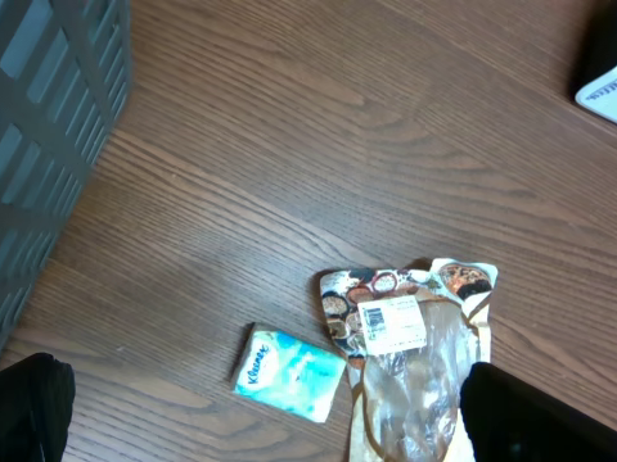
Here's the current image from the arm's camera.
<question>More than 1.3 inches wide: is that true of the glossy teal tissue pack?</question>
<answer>Yes.</answer>
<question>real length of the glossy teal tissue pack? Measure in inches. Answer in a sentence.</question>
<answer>It's 2.9 inches long.</answer>
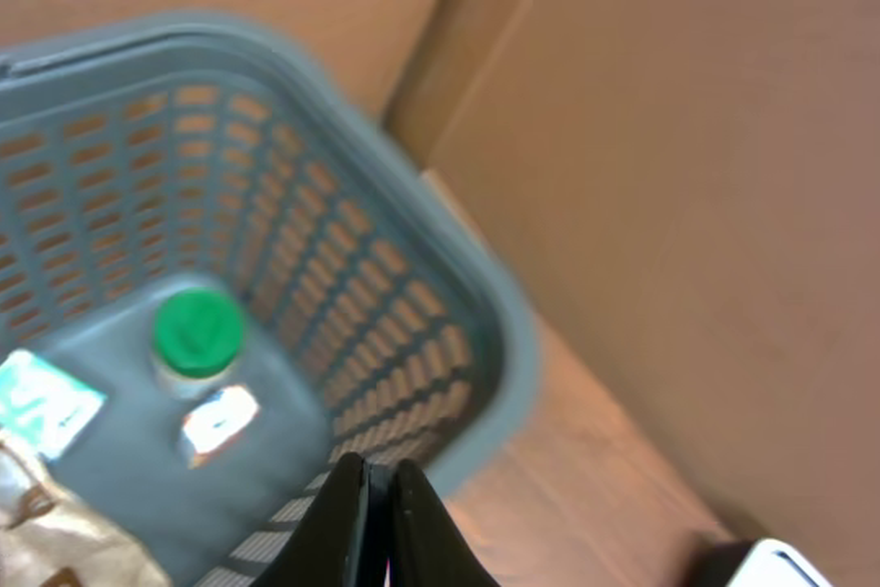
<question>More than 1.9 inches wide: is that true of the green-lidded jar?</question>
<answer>Yes.</answer>
